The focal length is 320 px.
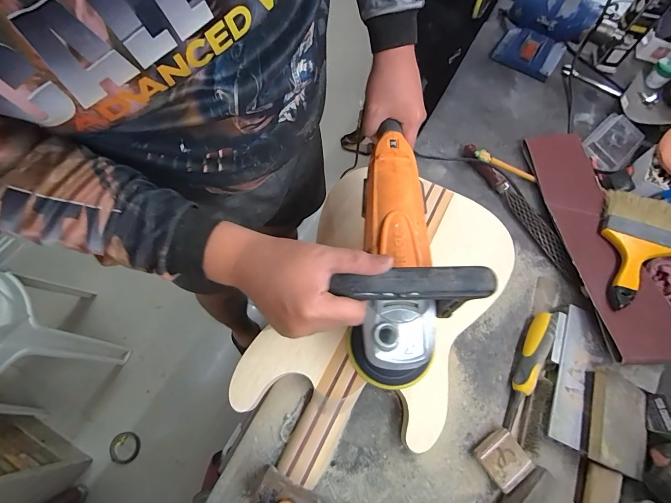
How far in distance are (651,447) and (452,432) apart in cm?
27.8

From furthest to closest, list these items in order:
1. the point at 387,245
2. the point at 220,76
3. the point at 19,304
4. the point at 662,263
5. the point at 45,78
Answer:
the point at 19,304, the point at 662,263, the point at 387,245, the point at 220,76, the point at 45,78

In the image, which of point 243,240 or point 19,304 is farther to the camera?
point 19,304

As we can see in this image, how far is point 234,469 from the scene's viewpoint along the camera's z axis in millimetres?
426

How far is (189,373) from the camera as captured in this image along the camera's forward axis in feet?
3.912

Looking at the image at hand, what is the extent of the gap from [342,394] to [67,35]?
1.395ft

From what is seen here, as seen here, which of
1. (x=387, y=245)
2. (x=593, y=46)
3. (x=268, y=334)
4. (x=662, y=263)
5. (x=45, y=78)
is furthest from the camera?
(x=593, y=46)

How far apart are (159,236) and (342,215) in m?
0.299

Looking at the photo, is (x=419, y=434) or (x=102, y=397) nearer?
(x=419, y=434)

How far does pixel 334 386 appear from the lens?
0.434m

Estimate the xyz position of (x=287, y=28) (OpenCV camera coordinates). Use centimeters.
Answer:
(-4.2, -19.4, 28.5)

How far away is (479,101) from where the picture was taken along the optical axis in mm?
720

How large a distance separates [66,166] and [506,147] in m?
0.721

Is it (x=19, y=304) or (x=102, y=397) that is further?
(x=102, y=397)

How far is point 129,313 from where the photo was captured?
1.282 m

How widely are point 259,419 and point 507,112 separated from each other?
29.98 inches

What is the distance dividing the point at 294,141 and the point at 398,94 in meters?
0.158

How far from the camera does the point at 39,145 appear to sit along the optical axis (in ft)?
0.922

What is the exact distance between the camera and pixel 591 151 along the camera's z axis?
0.638 m

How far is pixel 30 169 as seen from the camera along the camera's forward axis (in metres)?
0.274

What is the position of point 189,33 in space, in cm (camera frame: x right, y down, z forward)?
(-9.4, -14.1, 21.4)

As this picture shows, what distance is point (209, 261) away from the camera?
12.32 inches

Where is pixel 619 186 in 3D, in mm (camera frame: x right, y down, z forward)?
(531, -120, 597)
